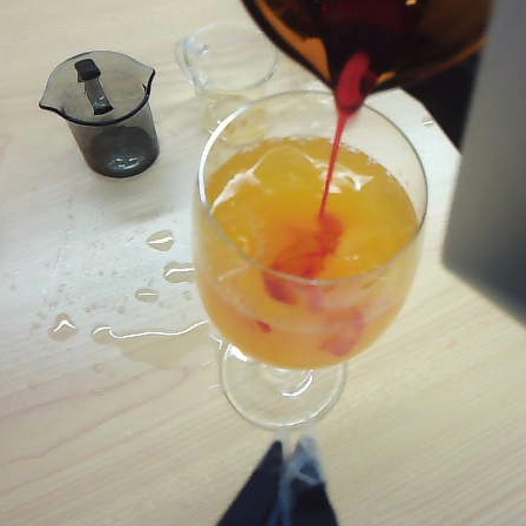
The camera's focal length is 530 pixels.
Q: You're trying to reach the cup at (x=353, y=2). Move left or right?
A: right
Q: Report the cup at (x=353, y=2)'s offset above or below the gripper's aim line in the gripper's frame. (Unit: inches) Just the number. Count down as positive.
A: -2.8
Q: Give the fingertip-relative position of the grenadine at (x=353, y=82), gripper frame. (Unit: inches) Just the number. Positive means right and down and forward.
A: +0.5, -2.2, +2.1
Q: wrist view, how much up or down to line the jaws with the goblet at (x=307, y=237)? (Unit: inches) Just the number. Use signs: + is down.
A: -0.1
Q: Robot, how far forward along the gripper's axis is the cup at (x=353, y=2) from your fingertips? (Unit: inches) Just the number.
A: 2.5
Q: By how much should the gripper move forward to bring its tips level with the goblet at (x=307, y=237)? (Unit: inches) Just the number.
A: 3.2
